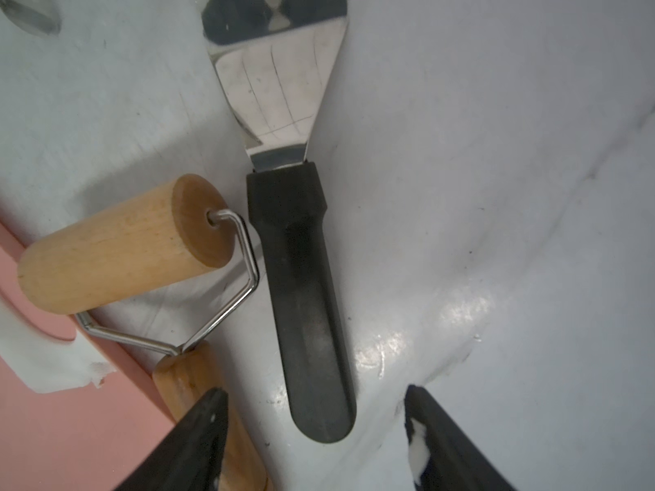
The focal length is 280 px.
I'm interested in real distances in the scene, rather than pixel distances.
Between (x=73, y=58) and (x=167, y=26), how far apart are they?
57 millimetres

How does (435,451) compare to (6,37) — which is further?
(6,37)

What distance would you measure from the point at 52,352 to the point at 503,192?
27.8 centimetres

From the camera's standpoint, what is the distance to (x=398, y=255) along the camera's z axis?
12.6 centimetres

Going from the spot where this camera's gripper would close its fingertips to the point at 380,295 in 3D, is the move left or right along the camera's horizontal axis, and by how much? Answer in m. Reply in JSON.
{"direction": "right", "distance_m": 0.028}

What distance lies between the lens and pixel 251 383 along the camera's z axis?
0.156 metres

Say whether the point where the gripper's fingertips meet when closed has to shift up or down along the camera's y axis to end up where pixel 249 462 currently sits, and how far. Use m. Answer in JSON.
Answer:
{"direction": "down", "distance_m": 0.057}

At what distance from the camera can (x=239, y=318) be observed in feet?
0.486

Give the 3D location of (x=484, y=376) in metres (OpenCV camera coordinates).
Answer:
(0.073, 0.057, 0.132)

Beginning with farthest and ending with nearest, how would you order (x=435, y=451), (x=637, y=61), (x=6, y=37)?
(x=6, y=37)
(x=637, y=61)
(x=435, y=451)

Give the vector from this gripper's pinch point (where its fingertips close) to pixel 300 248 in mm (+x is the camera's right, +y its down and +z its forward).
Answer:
(-8, -49, 15)

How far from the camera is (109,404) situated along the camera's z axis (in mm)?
181

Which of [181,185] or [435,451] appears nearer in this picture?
[435,451]

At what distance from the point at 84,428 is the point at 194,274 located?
0.181 meters

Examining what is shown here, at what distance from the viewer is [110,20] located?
0.126 m

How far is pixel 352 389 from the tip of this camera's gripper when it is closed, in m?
0.042

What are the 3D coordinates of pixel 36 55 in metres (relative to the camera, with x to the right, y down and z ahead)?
(-0.151, -0.092, 0.136)

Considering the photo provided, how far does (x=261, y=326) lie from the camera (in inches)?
5.79

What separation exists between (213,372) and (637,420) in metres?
0.191

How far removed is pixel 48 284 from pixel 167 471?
108 millimetres

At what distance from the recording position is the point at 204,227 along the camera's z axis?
108mm

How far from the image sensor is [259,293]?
0.143 metres

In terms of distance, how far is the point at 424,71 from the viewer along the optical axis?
109 mm

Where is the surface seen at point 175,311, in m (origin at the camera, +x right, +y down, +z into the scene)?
(-0.088, 0.036, 0.155)

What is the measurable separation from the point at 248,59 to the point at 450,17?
0.263 ft

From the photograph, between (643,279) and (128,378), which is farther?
(128,378)

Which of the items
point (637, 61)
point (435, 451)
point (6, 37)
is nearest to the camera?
point (435, 451)
